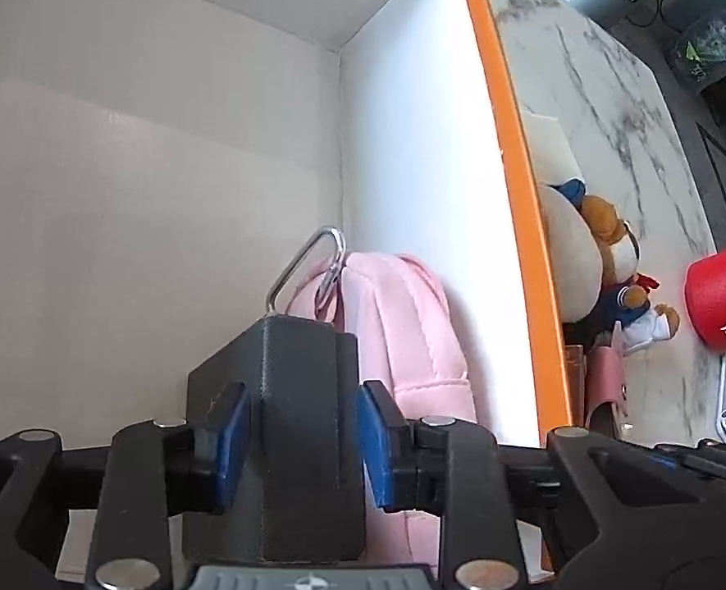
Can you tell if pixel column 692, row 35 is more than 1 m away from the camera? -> Yes
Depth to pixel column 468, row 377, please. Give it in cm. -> 20.5 cm
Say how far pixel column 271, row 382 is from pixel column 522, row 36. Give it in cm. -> 50.9 cm
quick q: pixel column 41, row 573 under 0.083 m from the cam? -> Yes
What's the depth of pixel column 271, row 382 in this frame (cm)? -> 16.6 cm
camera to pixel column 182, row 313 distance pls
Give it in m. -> 0.242 m
